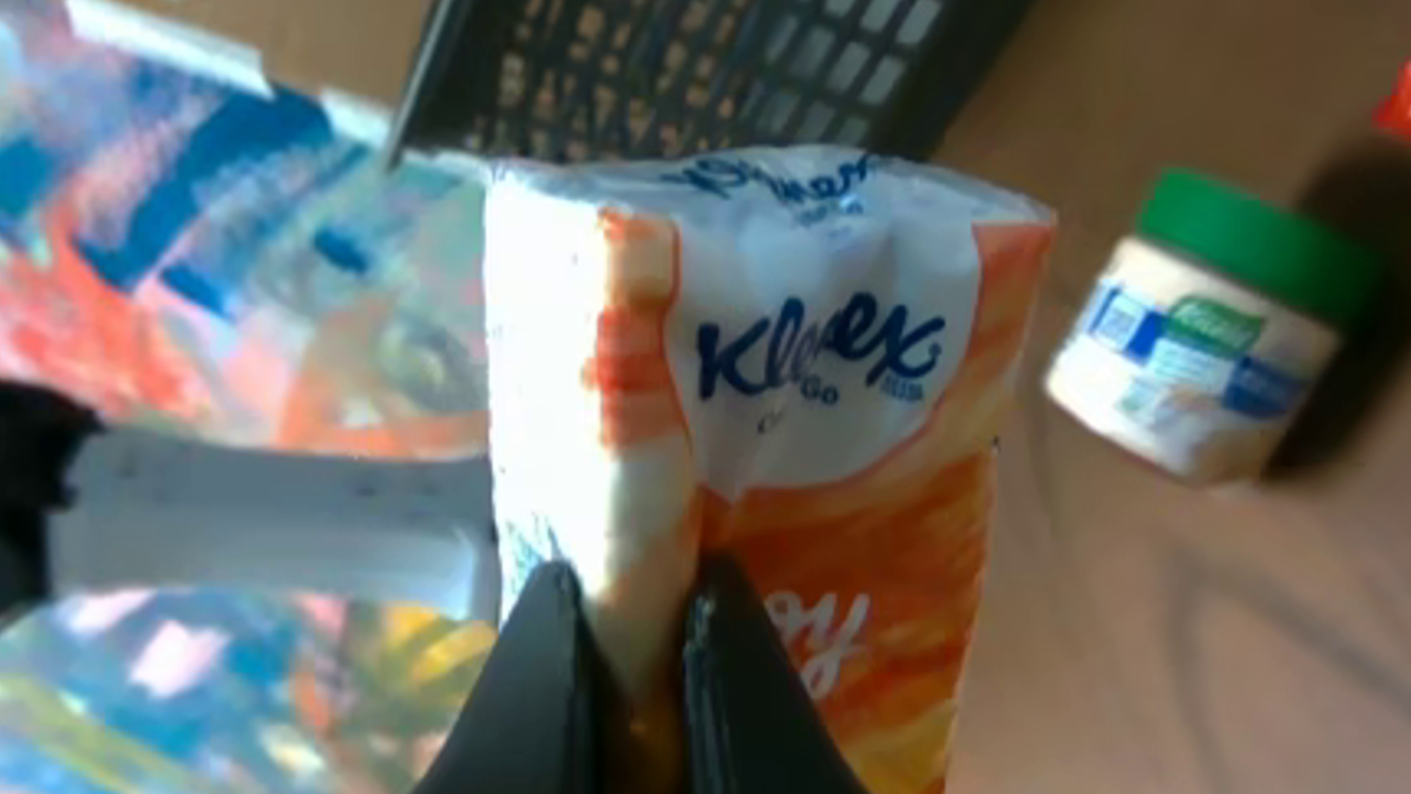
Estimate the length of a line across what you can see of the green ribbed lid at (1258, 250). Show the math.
Real size ≈ 2.3 cm
Edge pixels: (1244, 283), (1278, 208)
Size in the image = sqrt((1278 - 1244)^2 + (283 - 208)^2) = 82 px
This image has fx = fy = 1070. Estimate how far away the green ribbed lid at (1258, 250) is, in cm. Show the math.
Distance = focal length * real size / size in the image = 1070 * 2.3 / 82 = 30.0 cm
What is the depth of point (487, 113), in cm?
55.4
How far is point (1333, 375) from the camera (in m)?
0.325
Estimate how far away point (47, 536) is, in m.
0.441
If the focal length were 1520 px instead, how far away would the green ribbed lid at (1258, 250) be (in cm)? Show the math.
Distance = focal length * real size / size in the image = 1520 * 2.3 / 82 = 42.6 cm
